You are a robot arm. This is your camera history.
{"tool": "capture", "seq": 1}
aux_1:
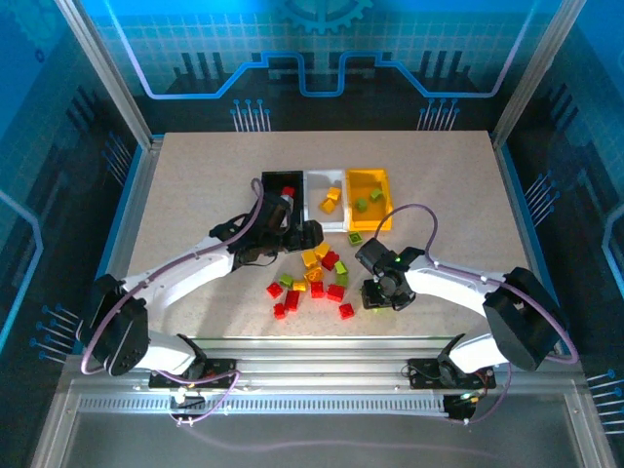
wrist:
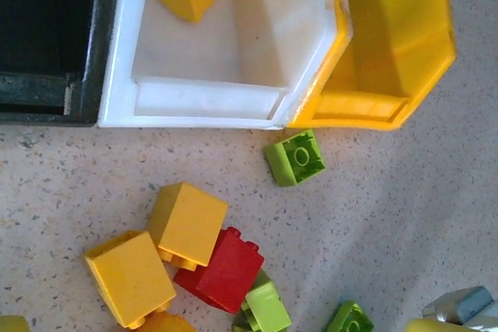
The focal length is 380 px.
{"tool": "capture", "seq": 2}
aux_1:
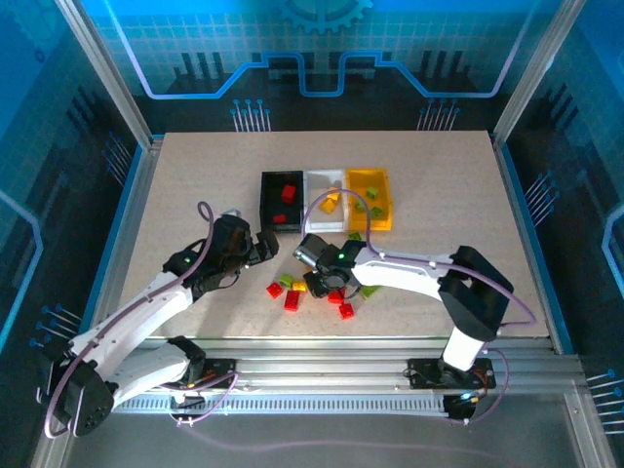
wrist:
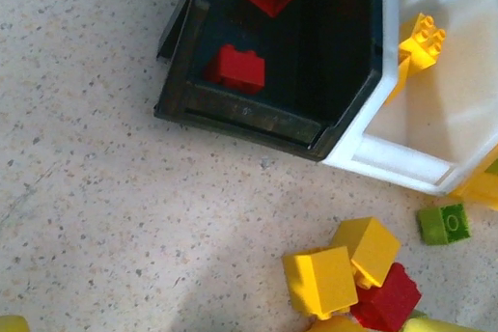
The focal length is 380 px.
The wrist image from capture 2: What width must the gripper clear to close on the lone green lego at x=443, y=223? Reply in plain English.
Roughly 4.0 cm.
